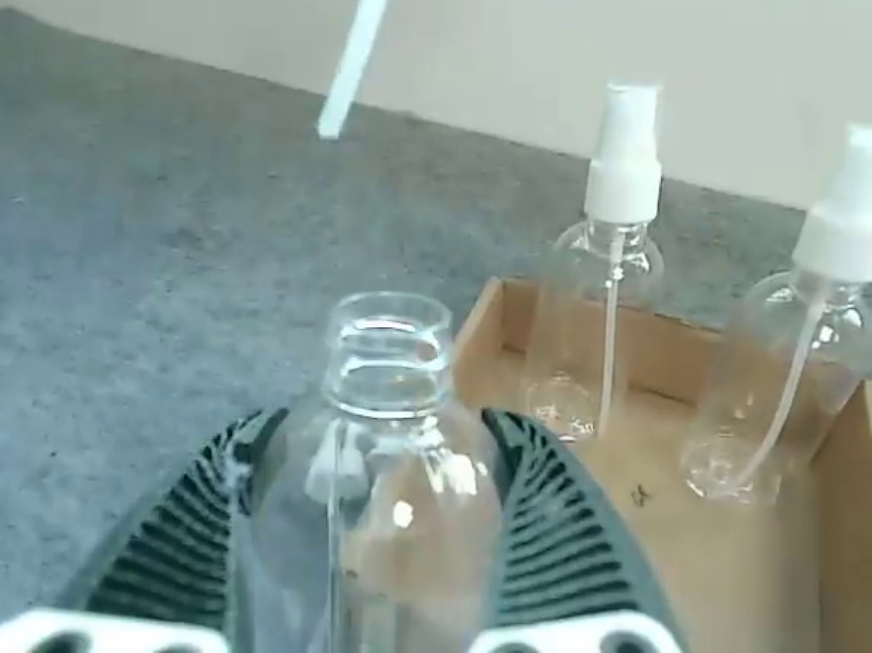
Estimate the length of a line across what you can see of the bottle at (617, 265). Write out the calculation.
Physical span: about 3.7 cm
Endpoints: (554, 245), (659, 279)
Span in pixels = sqrt((659 - 554)^2 + (279 - 245)^2) = 110 px
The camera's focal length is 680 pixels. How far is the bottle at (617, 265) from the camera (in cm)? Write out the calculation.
Distance = focal length * physical span / span in pixels = 680 * 3.7 / 110 = 22.9 cm
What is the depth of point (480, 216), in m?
0.41
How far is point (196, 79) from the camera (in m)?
0.55
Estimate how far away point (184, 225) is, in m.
0.40
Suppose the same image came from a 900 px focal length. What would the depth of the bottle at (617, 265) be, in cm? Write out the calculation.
Distance = focal length * physical span / span in pixels = 900 * 3.7 / 110 = 30.3 cm
